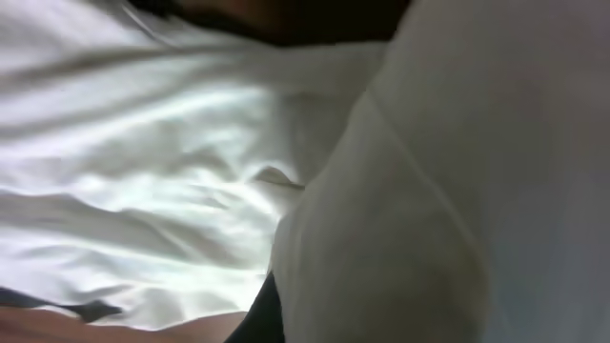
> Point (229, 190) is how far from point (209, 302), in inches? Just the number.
3.4
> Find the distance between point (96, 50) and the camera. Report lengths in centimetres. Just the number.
12.8
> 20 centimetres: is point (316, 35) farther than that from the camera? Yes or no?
no
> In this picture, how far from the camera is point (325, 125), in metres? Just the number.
0.146
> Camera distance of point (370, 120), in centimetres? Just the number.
13.7
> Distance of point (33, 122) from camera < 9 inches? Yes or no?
yes
